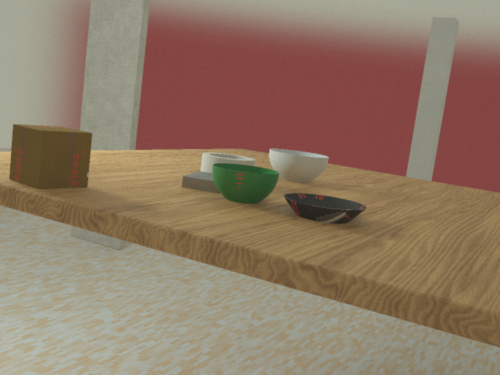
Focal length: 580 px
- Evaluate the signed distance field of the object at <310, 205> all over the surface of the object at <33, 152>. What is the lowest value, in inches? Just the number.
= 11
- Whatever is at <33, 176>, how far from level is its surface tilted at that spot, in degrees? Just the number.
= 90
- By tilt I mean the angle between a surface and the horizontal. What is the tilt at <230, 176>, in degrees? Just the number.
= 84
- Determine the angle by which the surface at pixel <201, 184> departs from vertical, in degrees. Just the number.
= 0
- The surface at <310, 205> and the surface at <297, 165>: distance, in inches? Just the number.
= 15
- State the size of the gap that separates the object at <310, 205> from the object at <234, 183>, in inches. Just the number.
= 1
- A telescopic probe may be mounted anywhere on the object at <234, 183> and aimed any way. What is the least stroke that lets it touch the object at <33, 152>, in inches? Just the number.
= 7
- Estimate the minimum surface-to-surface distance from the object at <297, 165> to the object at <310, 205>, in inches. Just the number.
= 11
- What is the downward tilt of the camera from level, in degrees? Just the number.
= 8
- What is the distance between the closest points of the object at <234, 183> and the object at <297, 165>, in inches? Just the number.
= 9
